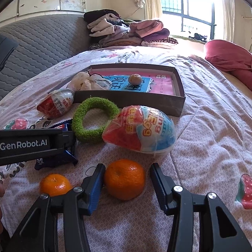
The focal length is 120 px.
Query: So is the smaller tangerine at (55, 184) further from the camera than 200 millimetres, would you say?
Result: no
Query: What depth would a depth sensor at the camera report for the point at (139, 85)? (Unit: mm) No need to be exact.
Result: 283 millimetres
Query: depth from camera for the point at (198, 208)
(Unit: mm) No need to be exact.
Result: 56 millimetres
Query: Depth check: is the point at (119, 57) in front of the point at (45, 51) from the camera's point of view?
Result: yes
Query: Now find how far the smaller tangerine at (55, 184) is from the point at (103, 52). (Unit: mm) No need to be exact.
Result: 841 millimetres
